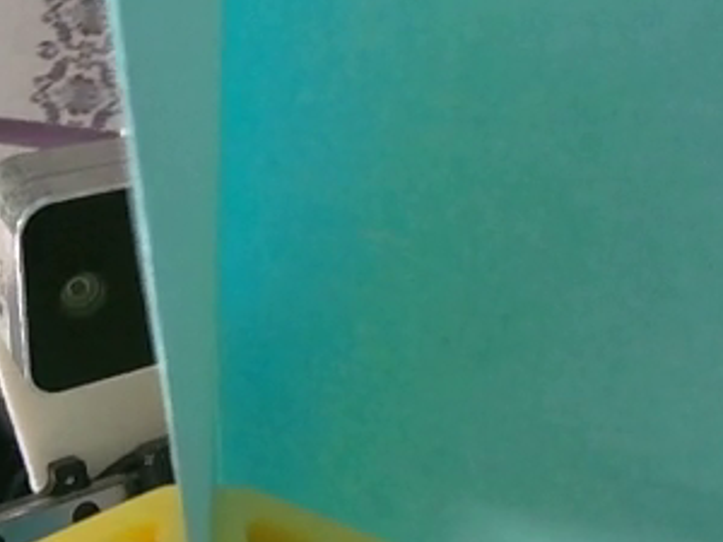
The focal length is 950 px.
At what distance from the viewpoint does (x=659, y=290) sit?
11.8 centimetres

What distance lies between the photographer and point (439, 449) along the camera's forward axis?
0.127 m

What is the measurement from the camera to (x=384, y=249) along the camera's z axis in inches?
4.82

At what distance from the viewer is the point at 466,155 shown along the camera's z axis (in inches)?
4.67

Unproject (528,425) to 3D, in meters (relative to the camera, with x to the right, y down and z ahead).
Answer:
(0.020, 0.019, 0.124)

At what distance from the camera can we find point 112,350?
0.178 meters

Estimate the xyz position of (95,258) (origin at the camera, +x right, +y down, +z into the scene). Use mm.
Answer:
(-48, -2, 169)

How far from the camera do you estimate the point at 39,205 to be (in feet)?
0.520

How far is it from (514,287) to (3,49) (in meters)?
0.600

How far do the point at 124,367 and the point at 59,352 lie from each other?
0.014 metres

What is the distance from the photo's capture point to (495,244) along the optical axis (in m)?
0.120

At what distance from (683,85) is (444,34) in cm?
2.7

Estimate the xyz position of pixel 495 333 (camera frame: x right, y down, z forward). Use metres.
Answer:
(0.016, 0.007, 0.122)

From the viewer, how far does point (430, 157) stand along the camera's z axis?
0.391 ft

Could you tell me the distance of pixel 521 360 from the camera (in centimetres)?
12.3

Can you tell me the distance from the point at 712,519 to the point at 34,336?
11.1 centimetres

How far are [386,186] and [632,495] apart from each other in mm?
47
